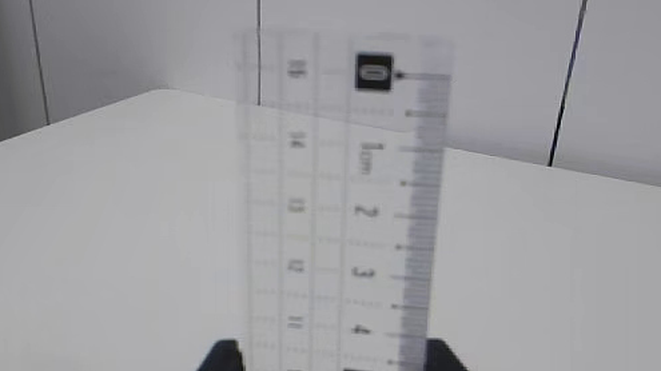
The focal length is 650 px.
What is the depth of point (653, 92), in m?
0.737
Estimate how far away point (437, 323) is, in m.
0.473
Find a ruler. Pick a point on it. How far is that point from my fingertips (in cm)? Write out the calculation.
Where the fingertips would meet: at (326, 357), depth ~ 12.1 cm
Ruler: at (343, 135), depth ~ 9.8 cm
Ahead = object depth - fingertip depth = 9.8 - 12.1 = -2.3 cm
Right of the fingertips ~ 0.3 cm
Down from the fingertips ~ -3.8 cm
Total distance = sqrt(ahead**2 + right**2 + down**2) = sqrt((-2.3)**2 + 0.3**2 + (-3.8)**2) = 4.5 cm
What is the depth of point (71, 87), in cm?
108.6
